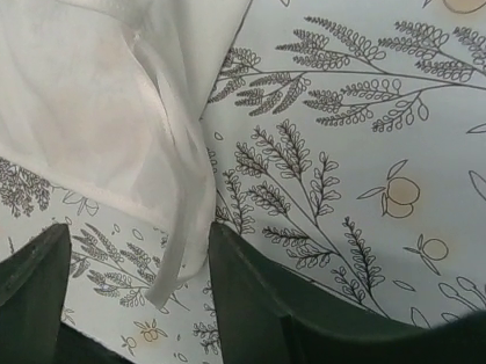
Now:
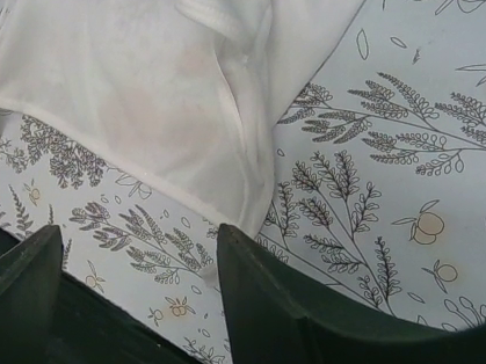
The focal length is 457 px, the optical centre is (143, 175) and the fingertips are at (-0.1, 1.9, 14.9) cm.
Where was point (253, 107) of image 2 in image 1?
[169, 90]
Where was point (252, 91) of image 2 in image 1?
[165, 71]
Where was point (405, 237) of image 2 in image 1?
[376, 212]
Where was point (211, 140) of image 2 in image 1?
[143, 137]
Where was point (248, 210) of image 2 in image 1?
[189, 211]
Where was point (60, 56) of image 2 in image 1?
out of view
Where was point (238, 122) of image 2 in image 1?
[161, 110]
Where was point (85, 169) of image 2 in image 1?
[32, 193]
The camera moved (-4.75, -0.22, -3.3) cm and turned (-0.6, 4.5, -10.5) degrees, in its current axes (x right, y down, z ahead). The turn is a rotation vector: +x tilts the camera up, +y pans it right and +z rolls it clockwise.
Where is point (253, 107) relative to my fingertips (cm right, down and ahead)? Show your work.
Same point in image 1: (169, 90)
Lens distortion: small
Without the rotation = (169, 90) rotated by (0.6, -4.5, 10.5) degrees = (149, 88)
Shift in x = 149 - 253 = -104 px
Pixels from centre = 149 - 143 = 6 px
Depth = (focal length · move right - pixels from centre · move ahead) / shift = (457 · (-4.75) - 6 · (-3.3)) / (-104) = (-2170.75 - (-19.8)) / (-104) = -2150.95 / (-104) = 20.7 cm
Right of the camera = (x - centre x) · depth / focal length = (253 - 143) · 20.7 / 457 = 5.0 cm
Down from the camera = (y - centre y) · depth / focal length = (107 - 175) · 20.7 / 457 = -3.1 cm
Offset = (right, down, depth) - fingertips = (5.0, -3.1, 20.7) - (-0.1, 1.9, 14.9) = (5.1, -5.0, 5.8) cm
Between the fingers? no
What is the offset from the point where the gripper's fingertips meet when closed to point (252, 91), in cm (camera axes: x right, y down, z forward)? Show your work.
Same point in image 1: (165, 71)
Lens distortion: small
Without the rotation = (165, 71) rotated by (0.6, -4.5, 10.5) degrees = (148, 69)
Shift in x = 148 - 252 = -104 px
Pixels from centre = 148 - 143 = 5 px
Depth = (focal length · move right - pixels from centre · move ahead) / shift = (457 · (-4.75) - 5 · (-3.3)) / (-104) = (-2170.75 - (-16.5)) / (-104) = -2154.25 / (-104) = 20.7 cm
Right of the camera = (x - centre x) · depth / focal length = (252 - 143) · 20.7 / 457 = 4.9 cm
Down from the camera = (y - centre y) · depth / focal length = (91 - 175) · 20.7 / 457 = -3.8 cm
Offset = (right, down, depth) - fingertips = (4.9, -3.8, 20.7) - (-0.1, 1.9, 14.9) = (5.0, -5.7, 5.8) cm
Between the fingers? no
